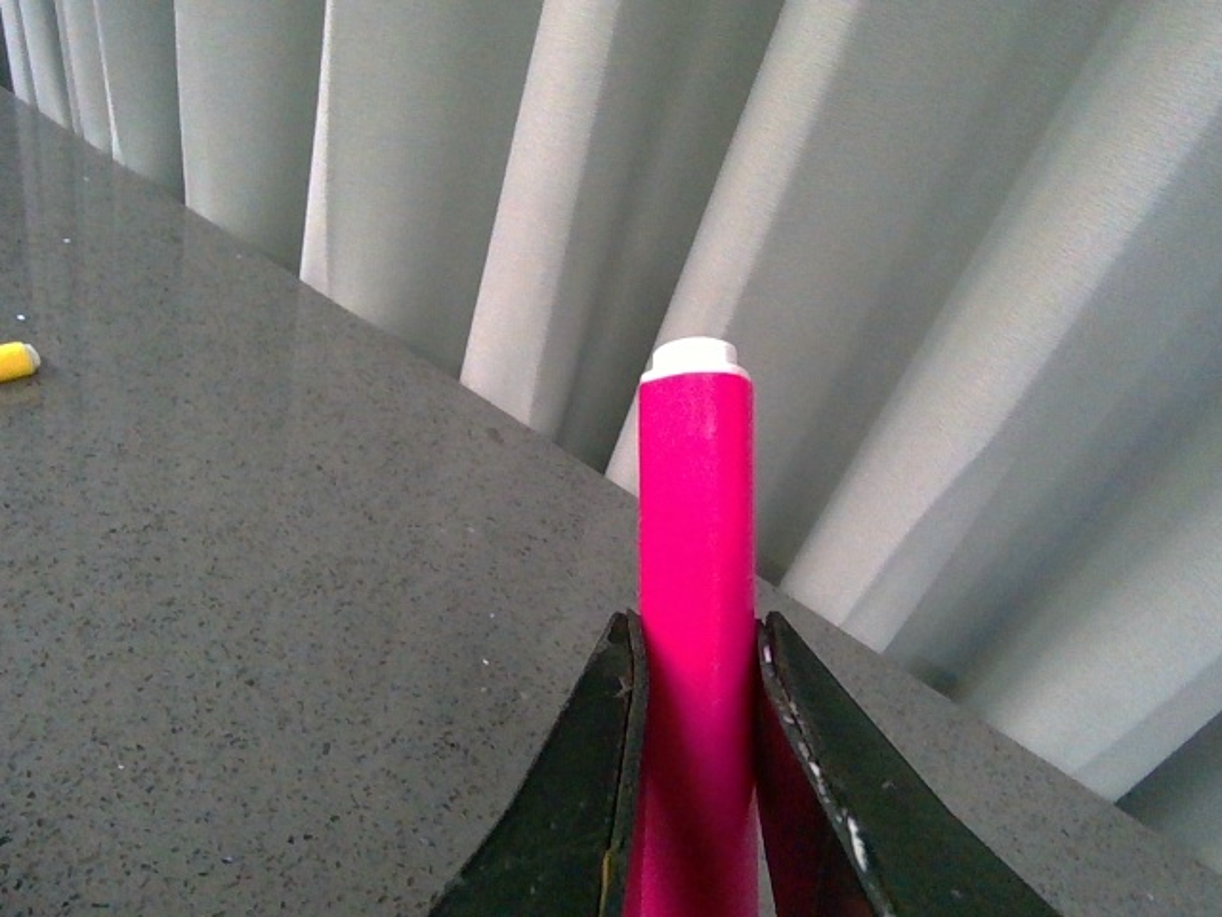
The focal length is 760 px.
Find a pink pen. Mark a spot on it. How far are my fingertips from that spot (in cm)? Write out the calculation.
Where the fingertips would meet: pixel (671, 638), depth: about 10.0 cm
Pink pen: pixel (694, 851), depth: about 8.6 cm
Ahead = object depth - fingertip depth = 8.6 - 10.0 = -1.4 cm
Right of the fingertips: about 0.1 cm
Down from the fingertips: about 2.1 cm
Distance = sqrt(ahead^2 + right^2 + down^2) = sqrt((-1.4)^2 + 0.1^2 + 2.1^2) = 2.5 cm
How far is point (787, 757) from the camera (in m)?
0.07
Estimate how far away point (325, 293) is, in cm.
53.7
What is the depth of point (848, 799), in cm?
6.5
